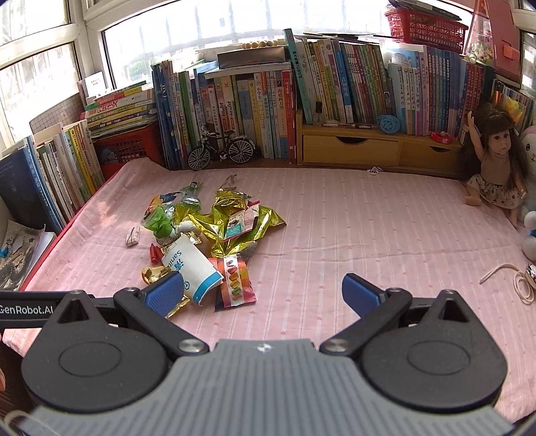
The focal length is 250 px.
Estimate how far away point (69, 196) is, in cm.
52.1
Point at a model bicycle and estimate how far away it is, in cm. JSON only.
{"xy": [239, 149], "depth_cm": 62.0}
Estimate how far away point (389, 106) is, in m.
0.53
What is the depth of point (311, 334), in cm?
28.2
